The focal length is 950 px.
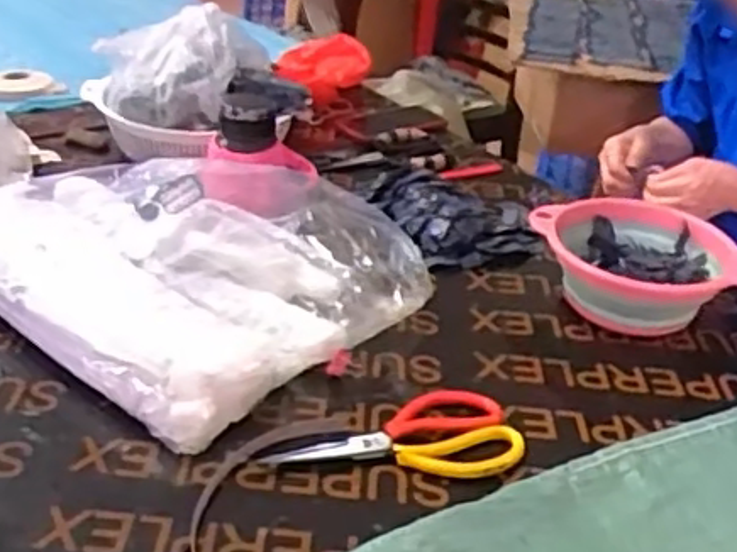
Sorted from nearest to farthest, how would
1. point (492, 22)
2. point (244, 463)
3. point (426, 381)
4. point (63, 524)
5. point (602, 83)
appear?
1. point (63, 524)
2. point (244, 463)
3. point (426, 381)
4. point (602, 83)
5. point (492, 22)

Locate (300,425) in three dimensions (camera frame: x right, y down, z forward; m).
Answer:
(-0.056, 0.124, 0.786)

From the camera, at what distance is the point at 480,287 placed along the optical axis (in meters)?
1.02

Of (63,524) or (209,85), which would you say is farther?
(209,85)

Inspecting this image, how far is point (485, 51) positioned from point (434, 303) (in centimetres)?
186.7

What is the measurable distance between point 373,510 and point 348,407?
0.13 metres

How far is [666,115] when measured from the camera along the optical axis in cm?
138.2

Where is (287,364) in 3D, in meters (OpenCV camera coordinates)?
(-0.069, 0.075, 0.802)

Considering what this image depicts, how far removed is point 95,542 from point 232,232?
13.64 inches

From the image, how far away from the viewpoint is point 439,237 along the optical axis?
3.494ft

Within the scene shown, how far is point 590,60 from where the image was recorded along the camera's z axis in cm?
150.6

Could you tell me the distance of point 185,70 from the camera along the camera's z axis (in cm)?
115.9

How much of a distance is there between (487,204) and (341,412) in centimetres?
44.4

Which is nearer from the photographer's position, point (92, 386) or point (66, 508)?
point (66, 508)

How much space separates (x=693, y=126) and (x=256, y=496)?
94.3cm

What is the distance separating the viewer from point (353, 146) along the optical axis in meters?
1.31

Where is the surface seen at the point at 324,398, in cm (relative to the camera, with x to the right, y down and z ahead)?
(-3.9, 10.7, 82.9)

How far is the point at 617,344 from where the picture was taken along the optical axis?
3.114ft

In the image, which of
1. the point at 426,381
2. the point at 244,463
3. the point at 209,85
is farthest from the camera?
the point at 209,85

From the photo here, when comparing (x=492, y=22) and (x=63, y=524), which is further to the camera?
(x=492, y=22)

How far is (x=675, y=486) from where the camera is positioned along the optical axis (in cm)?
76.2

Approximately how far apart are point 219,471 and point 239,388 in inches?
2.65

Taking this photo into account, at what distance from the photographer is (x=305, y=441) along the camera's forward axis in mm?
765
